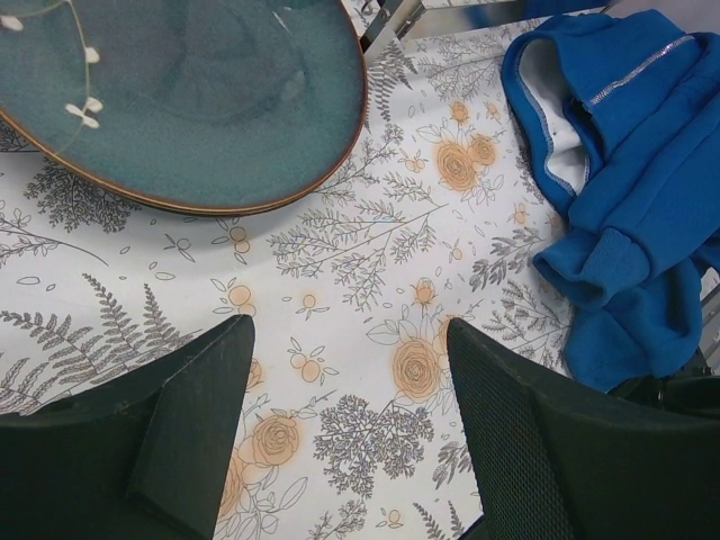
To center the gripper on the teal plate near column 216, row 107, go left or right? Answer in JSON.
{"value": "left"}
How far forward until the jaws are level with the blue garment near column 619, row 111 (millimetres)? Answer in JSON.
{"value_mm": 302}
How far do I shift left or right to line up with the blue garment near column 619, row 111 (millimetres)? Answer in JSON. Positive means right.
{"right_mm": 253}
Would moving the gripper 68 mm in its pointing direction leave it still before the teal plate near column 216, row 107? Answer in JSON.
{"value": true}
